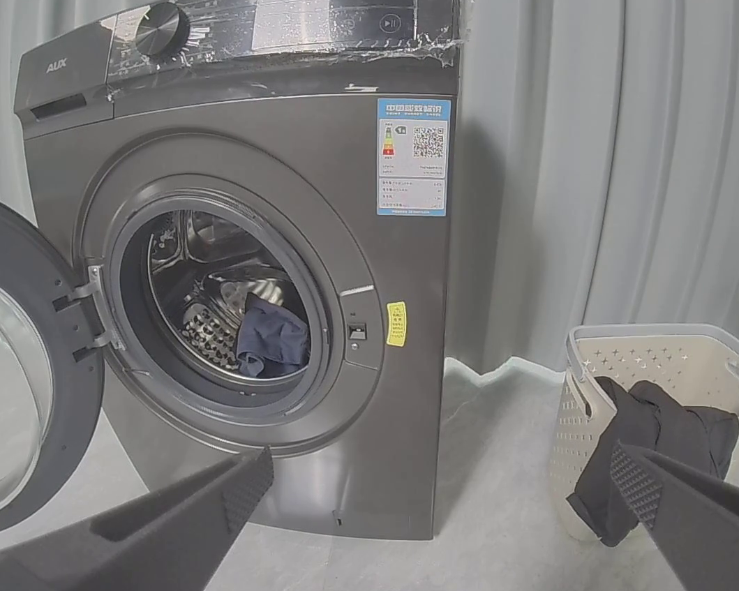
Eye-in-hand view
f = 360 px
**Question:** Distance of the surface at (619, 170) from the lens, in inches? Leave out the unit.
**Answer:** 31.0

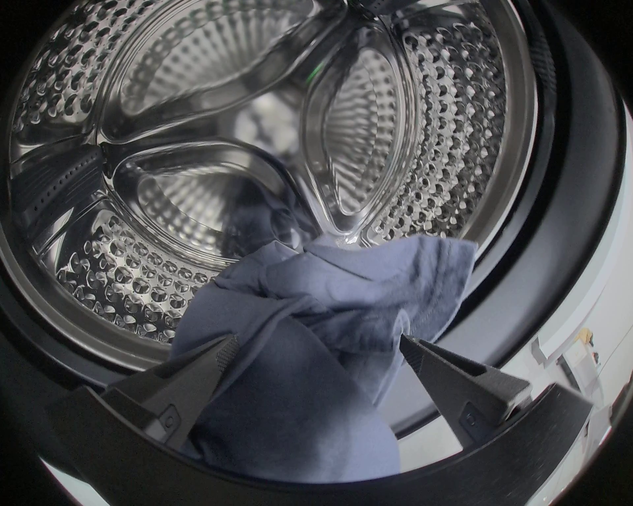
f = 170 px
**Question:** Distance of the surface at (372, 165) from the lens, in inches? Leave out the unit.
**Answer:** 11.1

